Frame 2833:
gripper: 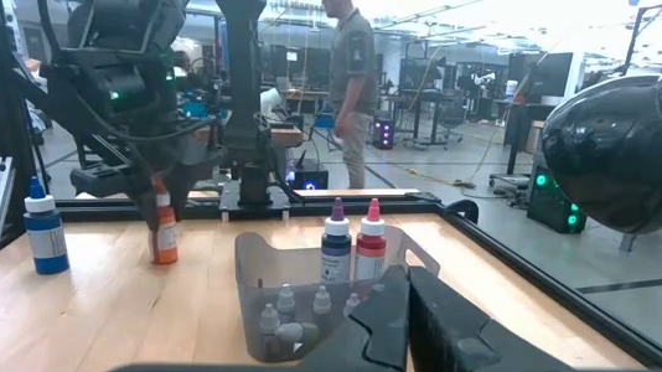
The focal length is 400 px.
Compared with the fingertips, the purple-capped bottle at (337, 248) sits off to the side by four centimetres to the left.
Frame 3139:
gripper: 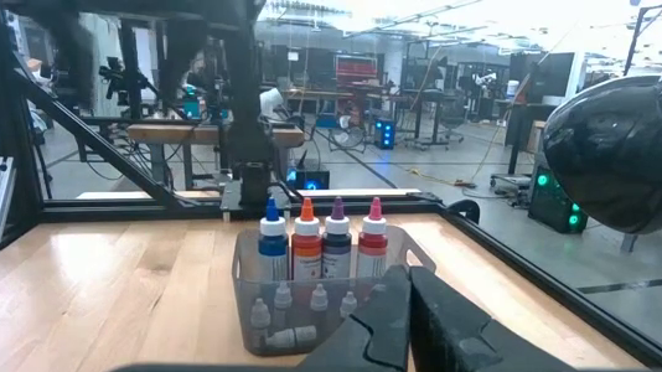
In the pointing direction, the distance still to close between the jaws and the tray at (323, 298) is twenty-three centimetres.
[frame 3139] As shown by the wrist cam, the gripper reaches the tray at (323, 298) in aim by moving down.
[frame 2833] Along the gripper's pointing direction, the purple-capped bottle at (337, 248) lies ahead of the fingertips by thirty-four centimetres.
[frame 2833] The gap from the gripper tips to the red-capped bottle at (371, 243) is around thirty-six centimetres.
